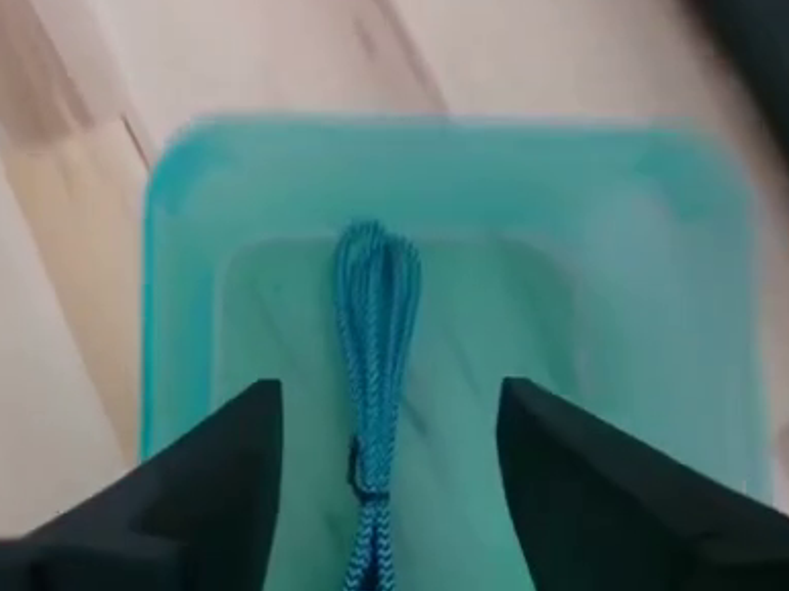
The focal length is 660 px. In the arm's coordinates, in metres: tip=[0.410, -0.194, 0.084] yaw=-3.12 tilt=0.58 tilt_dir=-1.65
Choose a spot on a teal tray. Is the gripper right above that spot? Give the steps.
Teal tray: pixel (648, 232)
Going straight down, the gripper lands at: (352, 421)
Gap right in the image ≈ 0.093 m
Gap up in the image ≈ 0.057 m
Image right, in the arm's axes = (cos(yaw), sin(yaw)) = (cos(-3.12), sin(-3.12)) = (-1.000, -0.022)
Image up, in the arm's axes = (-sin(yaw), cos(yaw)) = (0.022, -1.000)
Move = gap right × image right + gap up × image up = 0.093 × (-1.000, -0.022) + 0.057 × (0.022, -1.000) = (-0.092, -0.059) m
Target = tip + move = (0.410, -0.194) + (-0.092, -0.059) = (0.318, -0.253) m
Length of the move = √((-0.092)² + (-0.059)²) = 0.109 m
Lined up (within 0.02 m)? 0.109 ≥ 0.02, so no
